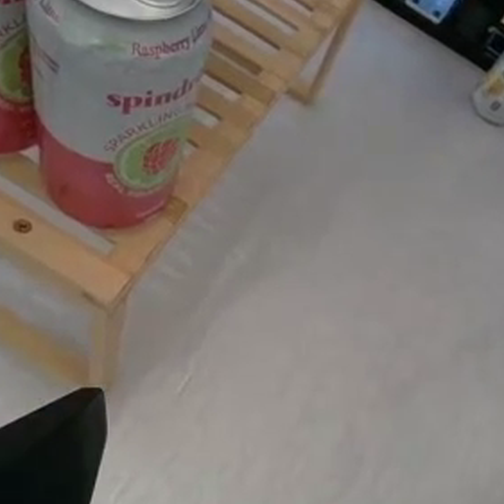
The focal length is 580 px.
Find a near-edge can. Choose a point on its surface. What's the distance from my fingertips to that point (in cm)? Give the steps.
Where the fingertips would meet: pixel (311, 412), depth ≈ 11.0 cm
Near-edge can: pixel (119, 33), depth ≈ 18.8 cm
Forward = object depth − fingertip depth = 18.8 − 11.0 = 7.8 cm
Right of the fingertips ≈ -5.5 cm
Down from the fingertips ≈ -11.0 cm
Distance = √(forward² + right² + down²) = √(7.8² + (-5.5)² + (-11.0)²) = 14.6 cm
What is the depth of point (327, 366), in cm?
47.9
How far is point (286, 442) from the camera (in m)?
0.443
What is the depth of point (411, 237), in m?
0.564
